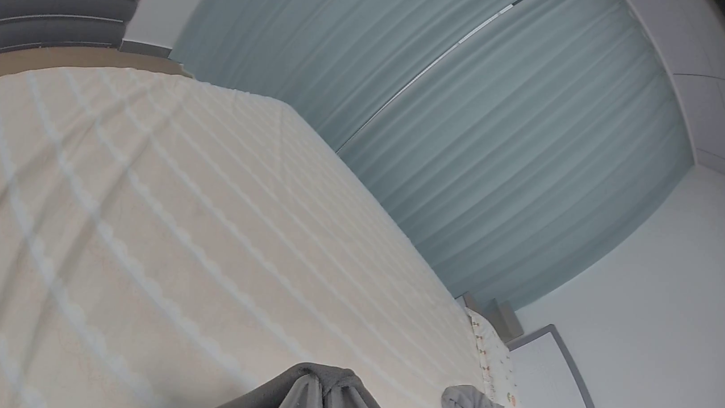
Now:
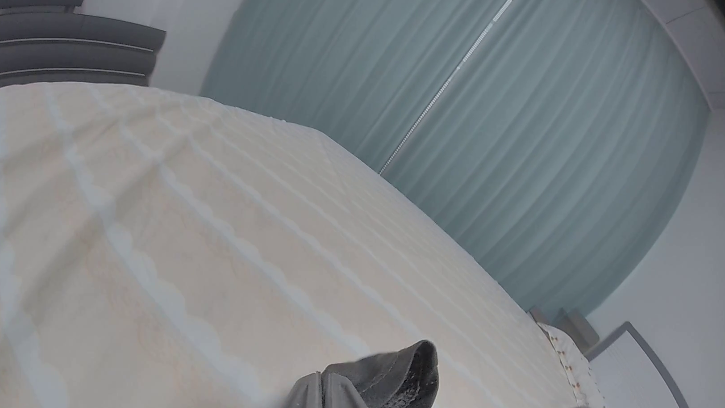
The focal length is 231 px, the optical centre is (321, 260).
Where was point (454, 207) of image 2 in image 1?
[405, 191]
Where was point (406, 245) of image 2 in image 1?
[326, 228]
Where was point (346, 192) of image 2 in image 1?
[283, 178]
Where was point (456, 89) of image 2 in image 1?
[429, 80]
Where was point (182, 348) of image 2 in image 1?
[142, 294]
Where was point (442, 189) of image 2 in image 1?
[397, 173]
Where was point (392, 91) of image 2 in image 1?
[366, 72]
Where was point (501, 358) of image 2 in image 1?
[389, 330]
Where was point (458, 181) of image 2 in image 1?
[412, 168]
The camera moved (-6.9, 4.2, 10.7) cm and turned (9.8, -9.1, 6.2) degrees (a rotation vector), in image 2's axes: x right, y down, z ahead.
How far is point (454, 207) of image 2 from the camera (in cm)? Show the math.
Same point in image 1: (405, 191)
Lens distortion: too large to triangulate
Estimated depth ≈ 118.2 cm
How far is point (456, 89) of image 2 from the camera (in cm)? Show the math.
Same point in image 1: (429, 80)
Lens distortion: too large to triangulate
Estimated depth ≈ 94.5 cm
